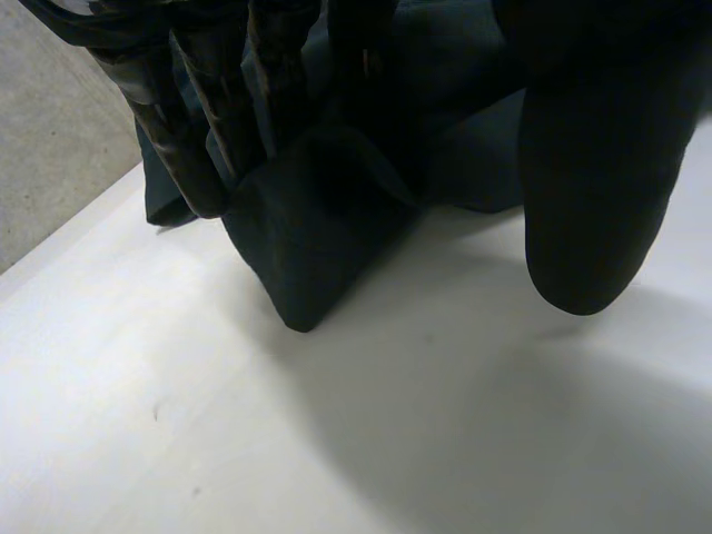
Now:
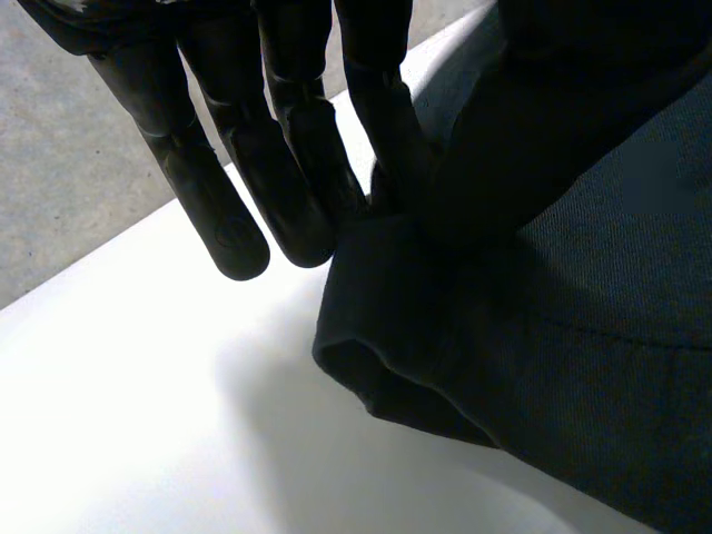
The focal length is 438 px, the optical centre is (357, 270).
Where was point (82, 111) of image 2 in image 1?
[32, 97]
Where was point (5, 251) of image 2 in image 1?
out of view
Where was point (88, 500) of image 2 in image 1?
[63, 396]
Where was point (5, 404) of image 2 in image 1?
[0, 347]
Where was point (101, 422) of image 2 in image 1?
[71, 346]
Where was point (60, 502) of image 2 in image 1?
[44, 401]
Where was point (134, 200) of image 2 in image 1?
[94, 174]
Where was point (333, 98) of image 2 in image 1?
hidden
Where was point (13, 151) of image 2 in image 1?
out of view
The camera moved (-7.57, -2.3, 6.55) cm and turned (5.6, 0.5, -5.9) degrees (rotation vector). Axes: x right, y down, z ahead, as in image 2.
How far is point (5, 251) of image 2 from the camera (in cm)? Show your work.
Same point in image 1: out of view, so can't triangulate
Depth ≈ 46.2 cm
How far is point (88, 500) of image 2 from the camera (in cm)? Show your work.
Same point in image 1: (63, 396)
Lens distortion: small
With the camera's turn undone = (63, 396) rotated by (-5.6, -0.5, 5.9) degrees = (34, 412)
Disparity in y = 412 − 500 = -88 px
Pixels from centre = 412 − 270 = 142 px
Depth = (focal length × move down − pixels from centre × move ahead) ÷ disparity = (438 × (-2.3) − 142 × 6.55) ÷ (-88) = (-1007.4 − 930.1) ÷ (-88) = -1937.5 ÷ (-88) = 22.0 cm
